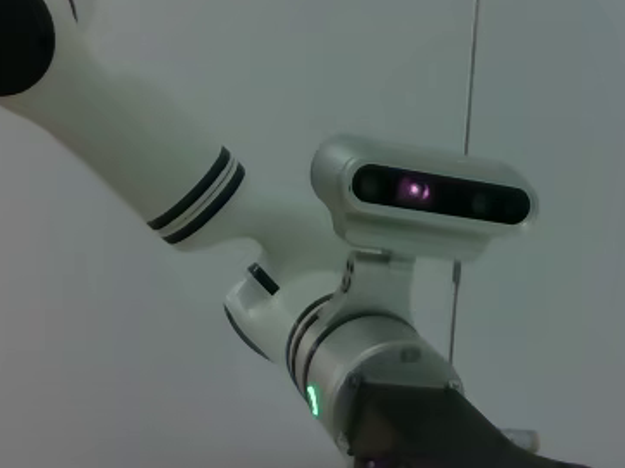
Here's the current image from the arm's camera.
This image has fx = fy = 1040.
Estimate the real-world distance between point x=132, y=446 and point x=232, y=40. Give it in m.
Close to 0.332 metres.
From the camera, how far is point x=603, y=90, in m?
Estimated at 0.810 metres.
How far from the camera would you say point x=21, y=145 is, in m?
Maybe 0.820 metres.
